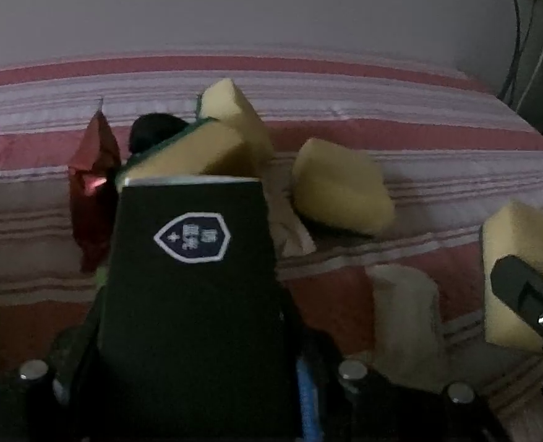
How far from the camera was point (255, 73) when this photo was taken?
43.5 cm

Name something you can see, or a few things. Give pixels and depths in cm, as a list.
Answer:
- red foil packet (91, 187): 17.8 cm
- shield crest (195, 305): 10.4 cm
- white crumpled wrapper (409, 319): 21.2 cm

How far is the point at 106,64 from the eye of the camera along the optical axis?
0.403 meters

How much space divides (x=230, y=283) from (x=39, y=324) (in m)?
0.127

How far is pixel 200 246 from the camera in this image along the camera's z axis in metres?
0.117

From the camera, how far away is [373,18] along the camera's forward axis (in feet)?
1.977

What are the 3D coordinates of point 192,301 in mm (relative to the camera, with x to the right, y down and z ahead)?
(-22, 23, 104)

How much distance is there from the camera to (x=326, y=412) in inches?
3.02

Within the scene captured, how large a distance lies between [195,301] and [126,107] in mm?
289

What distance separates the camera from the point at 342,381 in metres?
0.082

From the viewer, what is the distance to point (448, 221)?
299 millimetres

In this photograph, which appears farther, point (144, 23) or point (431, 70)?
point (431, 70)

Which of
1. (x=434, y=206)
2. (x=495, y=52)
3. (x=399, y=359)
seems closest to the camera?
(x=399, y=359)

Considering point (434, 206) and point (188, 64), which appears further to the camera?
point (188, 64)

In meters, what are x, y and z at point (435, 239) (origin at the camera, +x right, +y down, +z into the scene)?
(0.129, 0.016, 0.278)

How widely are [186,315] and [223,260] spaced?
0.070 feet

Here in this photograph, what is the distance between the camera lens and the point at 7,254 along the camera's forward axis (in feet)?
0.631

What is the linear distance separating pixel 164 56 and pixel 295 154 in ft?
0.825
